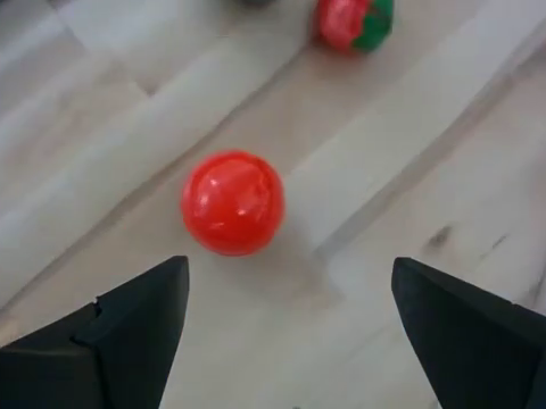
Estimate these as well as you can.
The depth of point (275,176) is 18.4 cm.
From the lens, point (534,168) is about 24.4 cm away.
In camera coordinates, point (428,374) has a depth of 9.0 cm.
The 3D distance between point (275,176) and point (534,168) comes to 17.8 cm.
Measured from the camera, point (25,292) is 19.9 cm away.
